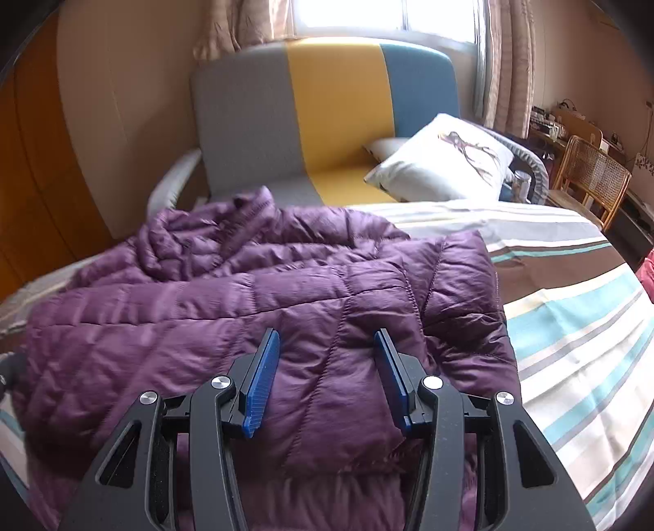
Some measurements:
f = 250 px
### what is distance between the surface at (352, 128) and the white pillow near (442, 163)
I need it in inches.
17.2 inches

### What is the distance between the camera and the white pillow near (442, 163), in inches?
21.4 inches

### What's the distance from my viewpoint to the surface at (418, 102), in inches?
32.1 inches

